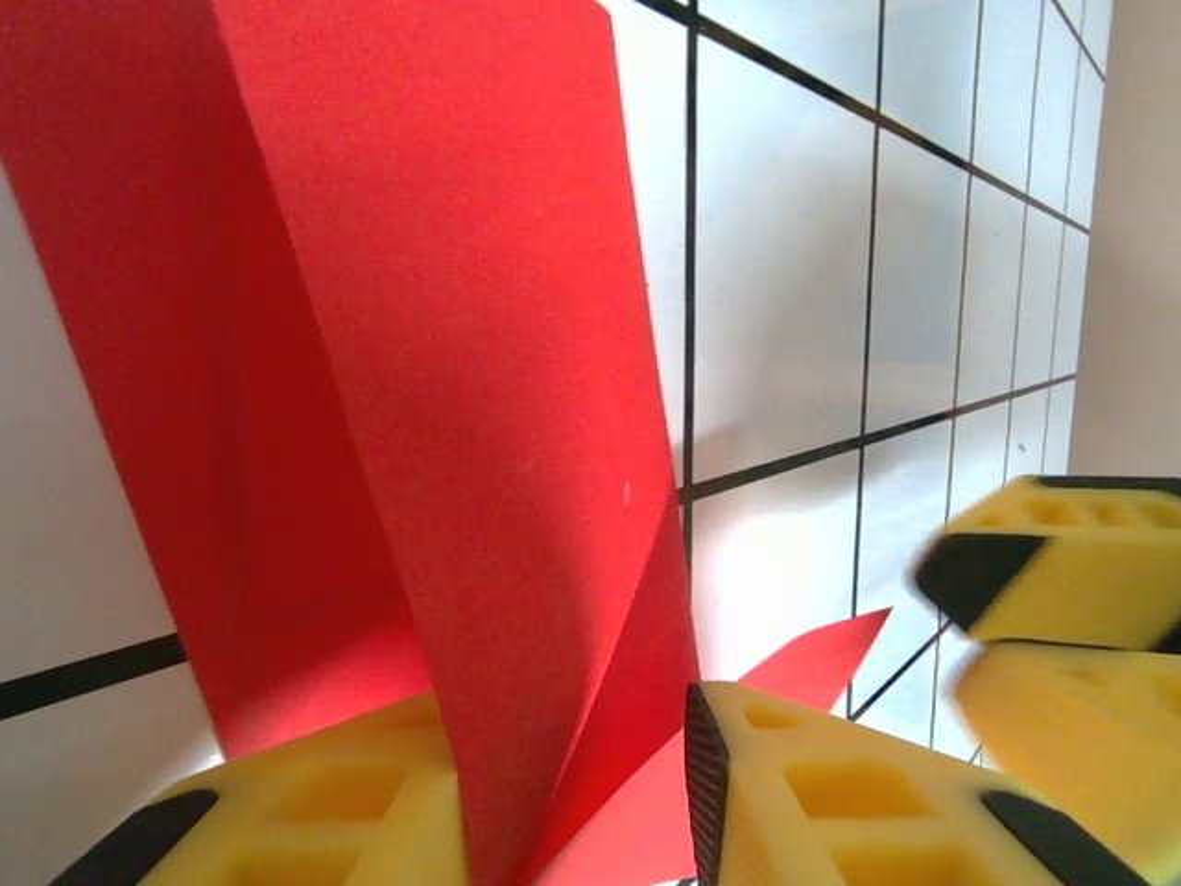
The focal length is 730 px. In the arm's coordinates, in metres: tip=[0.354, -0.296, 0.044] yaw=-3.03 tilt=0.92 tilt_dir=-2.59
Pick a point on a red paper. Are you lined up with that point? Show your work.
Red paper: pixel (637, 840)
Going straight down, the gripper lands at: (549, 693)
Error right in the picture ≈ 0.044 m
Error up in the picture ≈ -0.053 m
Picture right, in the arm's axes = (cos(yaw), sin(yaw)) = (cos(-3.03), sin(-3.03)) = (-0.994, -0.111)
Picture up, in the arm's axes = (-sin(yaw), cos(yaw)) = (0.111, -0.994)
Move = error right · picture right + error up · picture up = 0.044 · (-0.994, -0.111) + (-0.053) · (0.111, -0.994) = (-0.050, 0.048) m
Target = tip + move = (0.354, -0.296) + (-0.050, 0.048) = (0.304, -0.248) m
Distance to move = √((-0.050)² + 0.048²) = 0.069 m
Lined up (within 0.02 m)? 0.069 ≥ 0.02, so no
